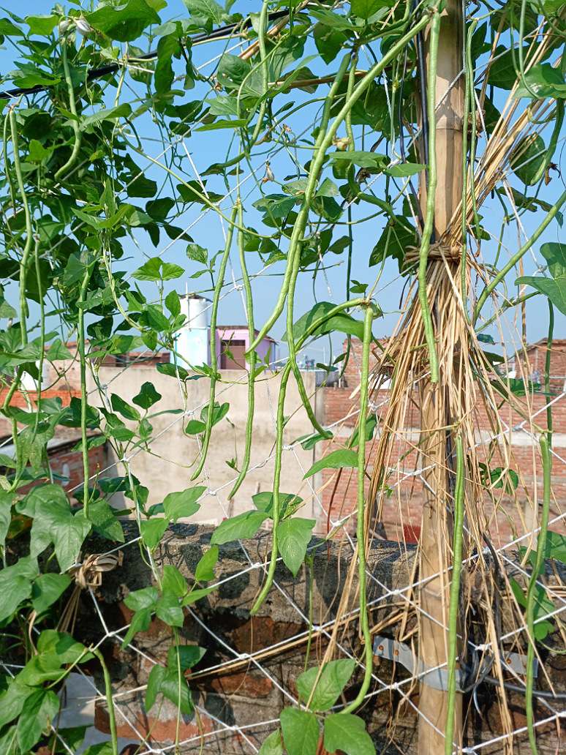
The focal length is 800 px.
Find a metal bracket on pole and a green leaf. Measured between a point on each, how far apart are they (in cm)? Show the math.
Metal bracket on pole: at (435, 674), depth ≈ 92.5 cm
Green leaf: at (54, 524), depth ≈ 99.7 cm
Gap across the image ≈ 49.1 cm
Depth gap = 99.7 - 92.5 = 7.2 cm
Distance = √(gap across the image² + depth gap²) = √(49.1² + 7.2²) = 49.6 cm
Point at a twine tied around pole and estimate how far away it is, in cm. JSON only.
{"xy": [87, 582], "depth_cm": 108.1}
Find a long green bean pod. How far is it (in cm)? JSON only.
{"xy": [363, 511], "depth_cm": 83.9}
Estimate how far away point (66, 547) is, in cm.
98.1
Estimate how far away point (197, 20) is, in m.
1.000
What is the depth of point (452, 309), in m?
0.897
